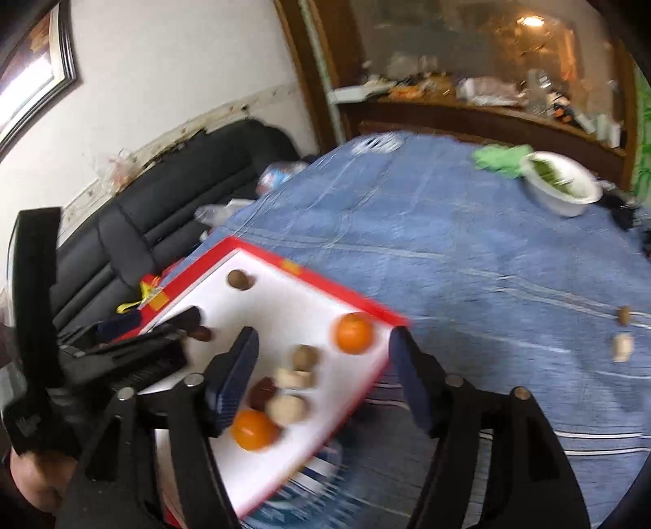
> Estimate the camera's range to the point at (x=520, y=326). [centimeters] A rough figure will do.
16
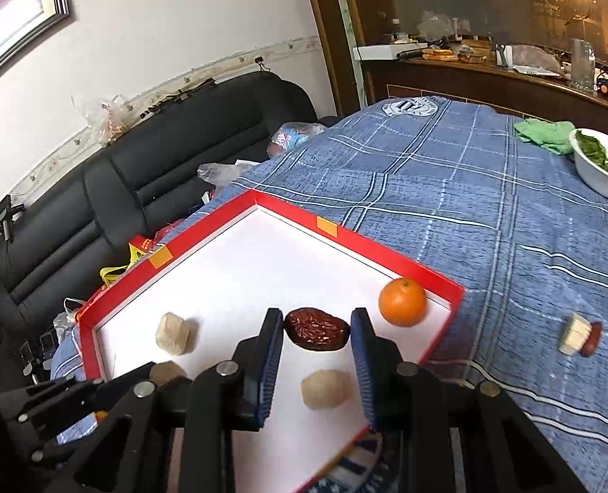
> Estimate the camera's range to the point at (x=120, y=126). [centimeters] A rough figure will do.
89
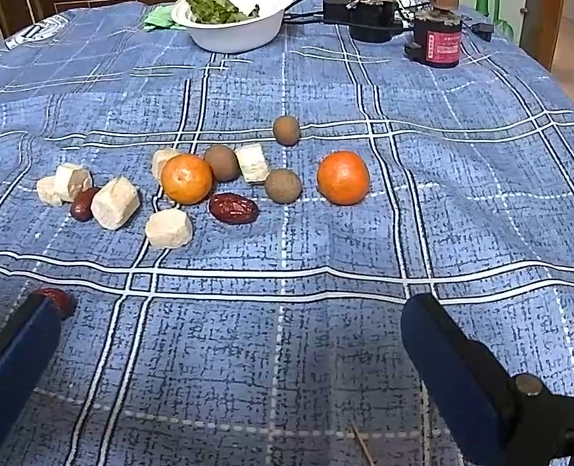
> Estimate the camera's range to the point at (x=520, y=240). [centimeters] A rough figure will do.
22
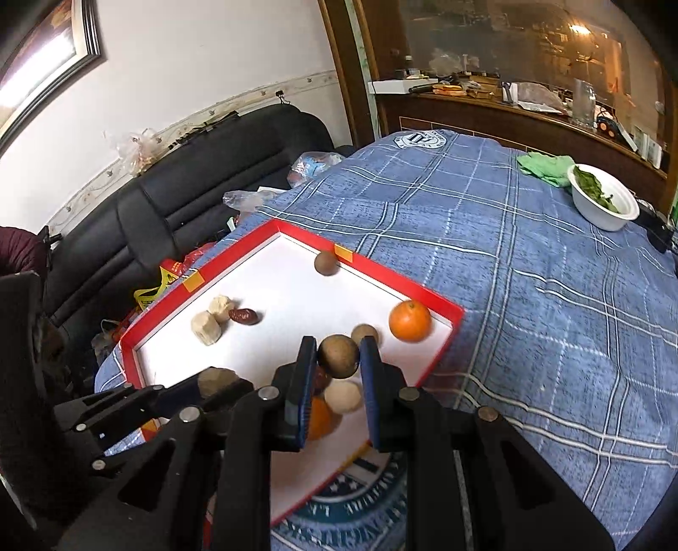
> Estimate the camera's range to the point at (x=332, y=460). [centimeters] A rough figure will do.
14
